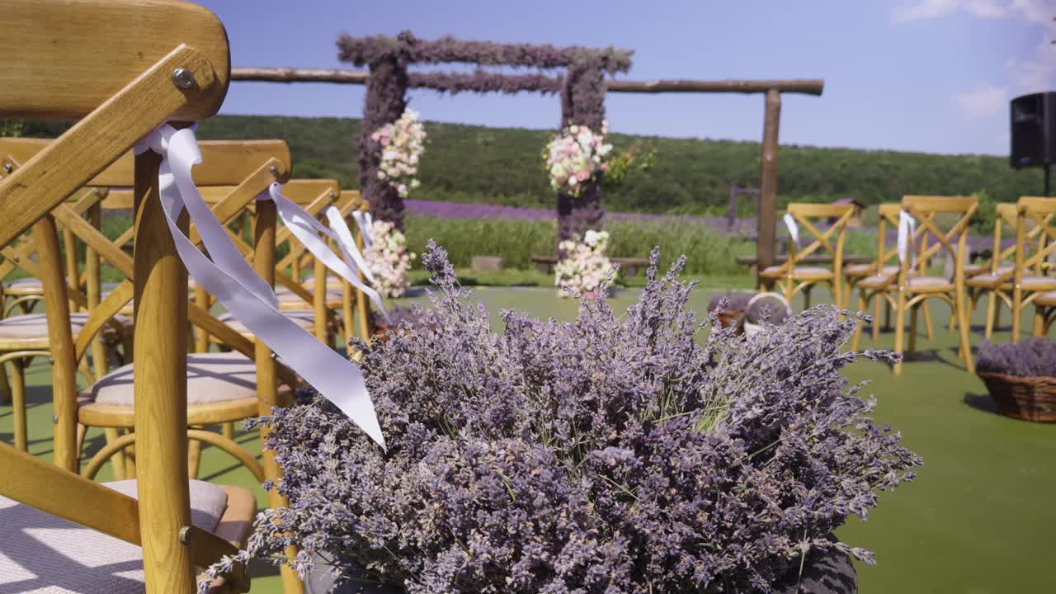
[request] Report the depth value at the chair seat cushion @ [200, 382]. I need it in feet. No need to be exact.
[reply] 7 ft
